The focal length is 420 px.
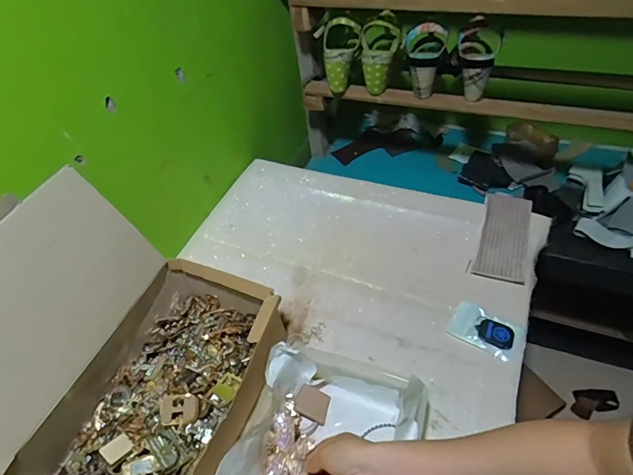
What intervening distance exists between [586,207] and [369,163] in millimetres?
514

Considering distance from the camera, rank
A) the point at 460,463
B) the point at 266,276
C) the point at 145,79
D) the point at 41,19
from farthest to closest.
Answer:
the point at 266,276 > the point at 145,79 > the point at 41,19 > the point at 460,463

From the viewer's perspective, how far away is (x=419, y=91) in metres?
0.830

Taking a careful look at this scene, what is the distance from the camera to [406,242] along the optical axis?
0.740m

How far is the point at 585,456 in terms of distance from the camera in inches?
13.25

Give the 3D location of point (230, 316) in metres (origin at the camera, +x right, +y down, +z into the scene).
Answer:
(-0.131, 0.120, 0.636)

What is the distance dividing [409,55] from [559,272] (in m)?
0.521

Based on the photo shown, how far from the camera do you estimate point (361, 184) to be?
0.842 m

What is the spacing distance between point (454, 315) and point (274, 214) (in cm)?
38.4

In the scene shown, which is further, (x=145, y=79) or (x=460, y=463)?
(x=145, y=79)

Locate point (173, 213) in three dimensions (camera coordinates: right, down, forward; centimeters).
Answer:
(-25.9, -4.3, 75.9)

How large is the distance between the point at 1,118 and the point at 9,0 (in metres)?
0.123

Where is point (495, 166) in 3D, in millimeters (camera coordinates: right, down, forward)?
(423, -169, 987)

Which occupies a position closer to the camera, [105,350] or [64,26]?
[64,26]

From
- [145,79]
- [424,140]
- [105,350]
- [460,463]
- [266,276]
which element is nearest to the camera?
[460,463]

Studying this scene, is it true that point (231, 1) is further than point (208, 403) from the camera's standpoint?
Yes

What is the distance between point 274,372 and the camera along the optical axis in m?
0.538

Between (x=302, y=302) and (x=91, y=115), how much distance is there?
0.409m

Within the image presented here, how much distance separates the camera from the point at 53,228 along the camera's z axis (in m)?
0.521

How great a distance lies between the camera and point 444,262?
711 millimetres

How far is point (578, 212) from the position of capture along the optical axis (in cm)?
86.3

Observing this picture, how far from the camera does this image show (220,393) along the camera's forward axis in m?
0.555

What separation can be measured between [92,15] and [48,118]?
0.492ft
